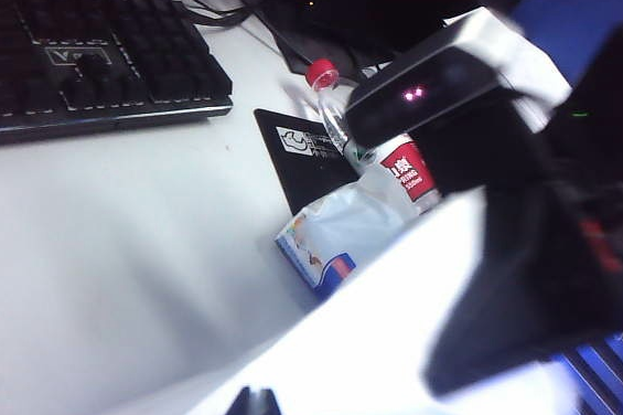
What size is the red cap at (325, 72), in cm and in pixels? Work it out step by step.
True span ≈ 3.2 cm
Opposite edges: (307, 72), (337, 72)
Span in the image = 337 - 307 = 30 px
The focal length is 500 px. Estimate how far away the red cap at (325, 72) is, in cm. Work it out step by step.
Depth = focal length · true span / span in the image = 500 · 3.2 / 30 = 53.3 cm
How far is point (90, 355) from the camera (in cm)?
26.1
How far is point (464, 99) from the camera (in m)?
0.191
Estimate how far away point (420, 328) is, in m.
0.162
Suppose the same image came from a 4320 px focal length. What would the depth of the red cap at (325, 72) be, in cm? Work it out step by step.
Depth = focal length · true span / span in the image = 4320 · 3.2 / 30 = 460.8 cm
